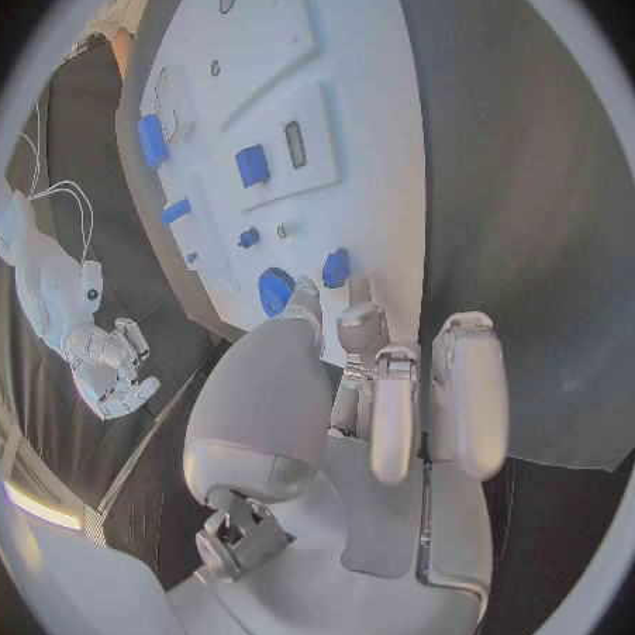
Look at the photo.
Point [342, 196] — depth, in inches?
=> About 4.6 in from the camera.
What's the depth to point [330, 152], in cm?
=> About 9.8 cm.
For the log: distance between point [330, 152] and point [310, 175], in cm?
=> They're about 1.9 cm apart.
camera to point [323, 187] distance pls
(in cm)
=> It's about 12.1 cm away.
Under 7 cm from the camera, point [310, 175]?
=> No
